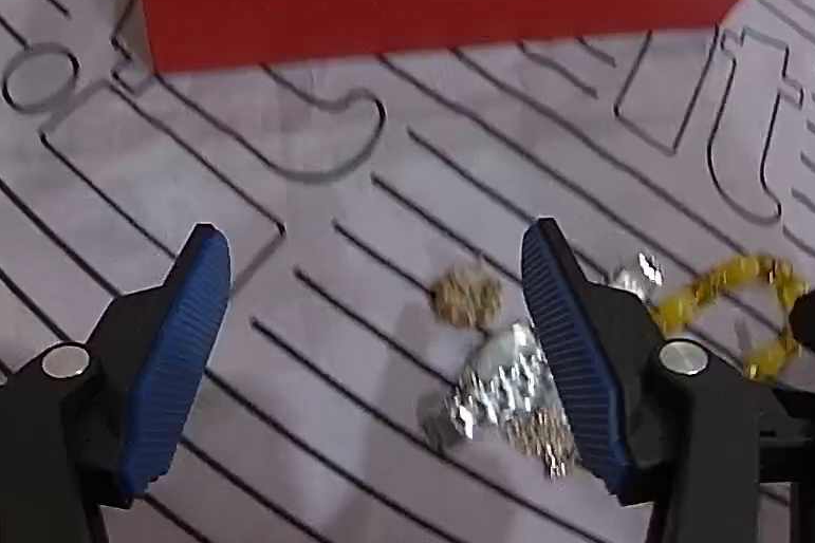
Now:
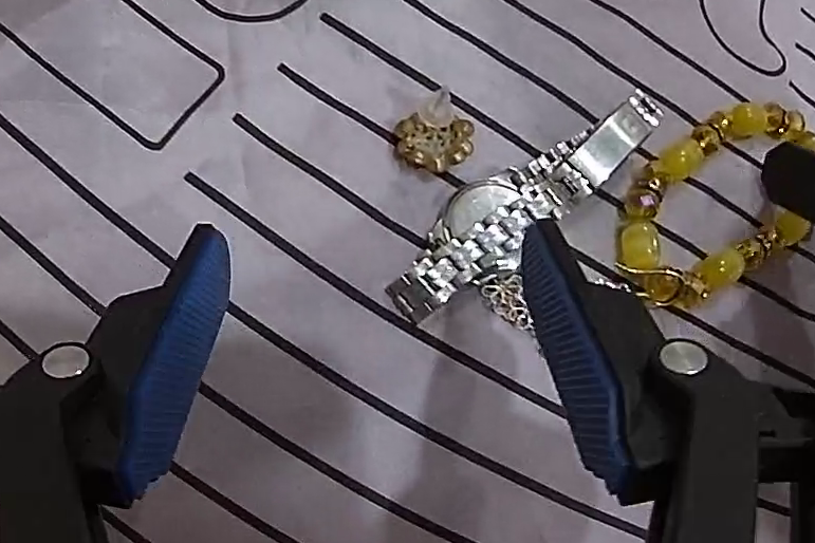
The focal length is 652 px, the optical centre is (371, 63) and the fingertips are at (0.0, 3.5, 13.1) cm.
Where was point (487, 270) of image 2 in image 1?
[507, 412]
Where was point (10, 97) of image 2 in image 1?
[86, 239]
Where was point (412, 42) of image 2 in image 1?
[451, 204]
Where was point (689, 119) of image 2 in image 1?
[690, 272]
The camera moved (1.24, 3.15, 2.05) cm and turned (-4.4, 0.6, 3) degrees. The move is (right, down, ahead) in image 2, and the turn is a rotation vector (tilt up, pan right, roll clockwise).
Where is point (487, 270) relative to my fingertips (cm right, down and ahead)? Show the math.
In image 1: (507, 412)
Lens distortion: too large to triangulate
Depth by eye ≈ 14.0 cm
Right of the camera ≈ 2.6 cm
Down from the camera ≈ 4.7 cm
From the fingertips = (right, down, depth) - fingertips = (2.6, 4.7, 14.0) - (0.0, 3.5, 13.1) = (2.6, 1.2, 0.9) cm
Between the fingers? maybe
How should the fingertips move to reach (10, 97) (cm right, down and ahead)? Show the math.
In image 1: (86, 239)
Lens distortion: too large to triangulate
Depth by eye ≈ 14.6 cm
Right of the camera ≈ -9.1 cm
Down from the camera ≈ 0.9 cm
From the fingertips = (right, down, depth) - fingertips = (-9.1, 0.9, 14.6) - (0.0, 3.5, 13.1) = (-9.1, -2.6, 1.5) cm
Between the fingers? no
